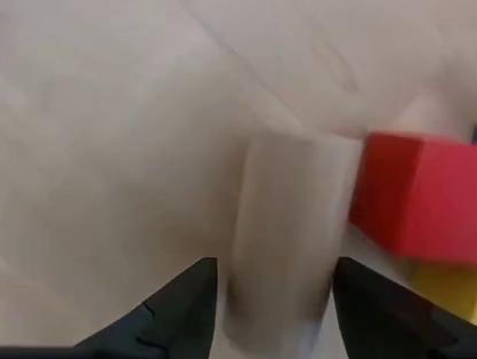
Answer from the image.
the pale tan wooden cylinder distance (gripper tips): 0.022 m
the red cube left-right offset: 0.038 m to the right
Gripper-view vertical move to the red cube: up
